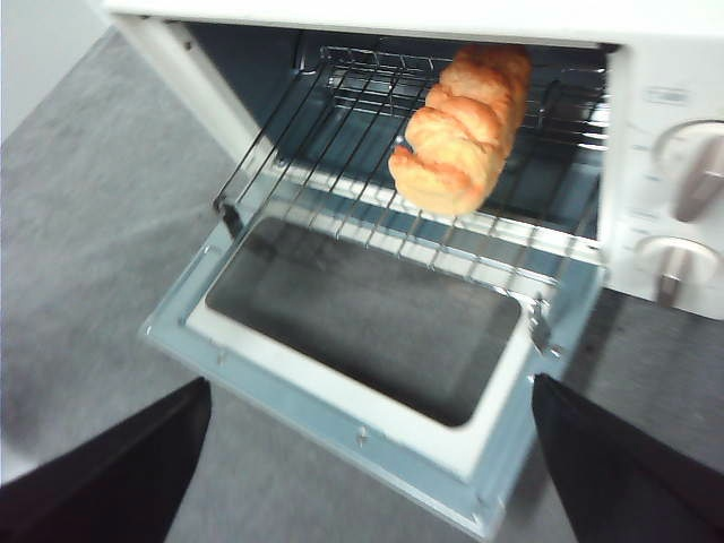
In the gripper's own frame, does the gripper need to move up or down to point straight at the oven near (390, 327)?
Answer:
down
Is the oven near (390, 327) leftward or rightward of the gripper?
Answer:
right
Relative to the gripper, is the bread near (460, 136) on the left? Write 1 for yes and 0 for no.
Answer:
0
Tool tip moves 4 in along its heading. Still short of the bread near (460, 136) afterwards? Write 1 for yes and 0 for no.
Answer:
1
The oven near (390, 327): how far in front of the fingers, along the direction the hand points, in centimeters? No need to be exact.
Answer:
22 cm
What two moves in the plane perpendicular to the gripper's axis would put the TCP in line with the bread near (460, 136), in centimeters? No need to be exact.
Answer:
right: 5 cm, then up: 4 cm
